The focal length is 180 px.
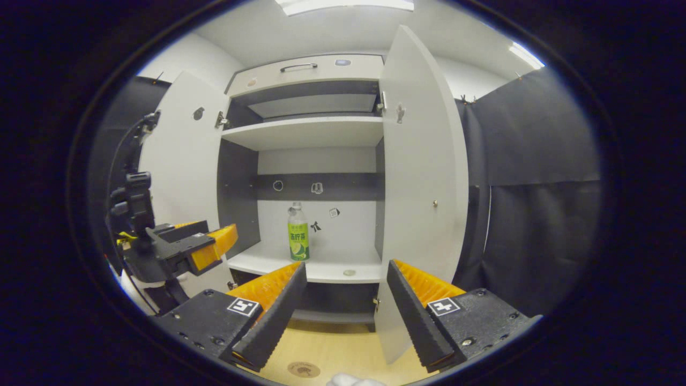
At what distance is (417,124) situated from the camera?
199 millimetres

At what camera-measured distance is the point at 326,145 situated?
60.0 centimetres

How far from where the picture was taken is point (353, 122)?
394 millimetres

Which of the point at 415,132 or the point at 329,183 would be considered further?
the point at 329,183

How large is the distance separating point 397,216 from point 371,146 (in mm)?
390

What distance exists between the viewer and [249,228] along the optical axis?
58.7 centimetres

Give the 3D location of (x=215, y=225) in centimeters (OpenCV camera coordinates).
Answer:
(-37.3, 9.4, 39.3)

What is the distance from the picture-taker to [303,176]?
2.105ft

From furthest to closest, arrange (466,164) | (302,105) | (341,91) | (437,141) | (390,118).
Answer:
1. (302,105)
2. (341,91)
3. (390,118)
4. (437,141)
5. (466,164)

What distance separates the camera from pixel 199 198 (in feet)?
1.078

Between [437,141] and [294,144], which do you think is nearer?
[437,141]

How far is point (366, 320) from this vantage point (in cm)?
46.5

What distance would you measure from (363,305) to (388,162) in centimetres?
59.9

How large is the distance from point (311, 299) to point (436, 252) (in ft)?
2.026

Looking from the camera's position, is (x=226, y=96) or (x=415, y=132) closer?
(x=415, y=132)

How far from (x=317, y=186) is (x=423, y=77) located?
0.547m

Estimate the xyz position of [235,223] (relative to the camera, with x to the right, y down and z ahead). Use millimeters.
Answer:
(-369, 104, 498)

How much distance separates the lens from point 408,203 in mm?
259

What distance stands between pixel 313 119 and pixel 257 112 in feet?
1.237

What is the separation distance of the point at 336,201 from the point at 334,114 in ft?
1.355

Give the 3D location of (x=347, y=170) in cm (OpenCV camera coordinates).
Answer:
(1.4, -11.0, 62.6)

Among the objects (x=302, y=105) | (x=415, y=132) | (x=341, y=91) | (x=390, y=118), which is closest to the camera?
(x=415, y=132)

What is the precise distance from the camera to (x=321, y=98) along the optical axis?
0.512m
